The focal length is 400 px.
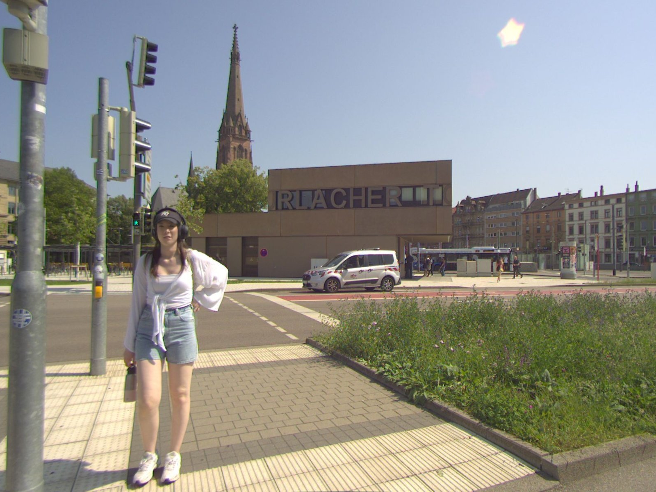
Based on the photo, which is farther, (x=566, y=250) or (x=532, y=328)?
(x=566, y=250)

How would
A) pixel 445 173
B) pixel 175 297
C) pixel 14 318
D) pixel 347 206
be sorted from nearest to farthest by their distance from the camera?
pixel 175 297
pixel 14 318
pixel 445 173
pixel 347 206

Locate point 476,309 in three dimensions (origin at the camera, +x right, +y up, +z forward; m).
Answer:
(2.46, -1.01, 6.58)

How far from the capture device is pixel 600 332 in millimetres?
5996

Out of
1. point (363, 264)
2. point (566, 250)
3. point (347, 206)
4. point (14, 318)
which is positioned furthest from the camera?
point (566, 250)

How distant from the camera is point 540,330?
22.0 feet

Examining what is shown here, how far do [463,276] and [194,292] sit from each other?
91.4ft

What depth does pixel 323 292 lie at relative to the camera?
1617 cm

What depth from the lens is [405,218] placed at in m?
26.6

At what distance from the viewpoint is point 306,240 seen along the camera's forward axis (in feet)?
93.3

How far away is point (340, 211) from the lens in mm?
27767

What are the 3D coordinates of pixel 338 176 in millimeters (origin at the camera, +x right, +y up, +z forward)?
(779, 4597, 27906)

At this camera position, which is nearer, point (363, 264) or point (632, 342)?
point (632, 342)

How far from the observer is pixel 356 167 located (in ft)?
90.3

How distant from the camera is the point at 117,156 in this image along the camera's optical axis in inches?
202

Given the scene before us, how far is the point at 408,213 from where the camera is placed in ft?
86.9

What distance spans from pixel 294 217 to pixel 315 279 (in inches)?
503

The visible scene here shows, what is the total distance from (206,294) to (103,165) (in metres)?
3.29

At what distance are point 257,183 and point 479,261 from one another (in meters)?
52.2

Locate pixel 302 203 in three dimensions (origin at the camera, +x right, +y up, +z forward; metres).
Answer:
(-1.76, 2.88, 28.57)

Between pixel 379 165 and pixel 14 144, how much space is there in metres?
25.8

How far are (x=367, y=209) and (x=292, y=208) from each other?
5430mm

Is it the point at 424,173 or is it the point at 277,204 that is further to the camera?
the point at 277,204
